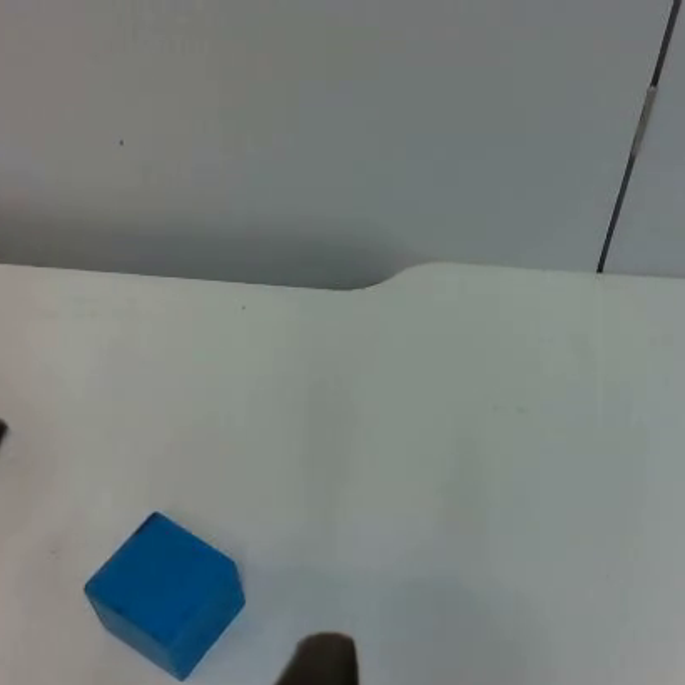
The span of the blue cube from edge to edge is 0.066 m.
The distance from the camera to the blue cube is 0.467 m.
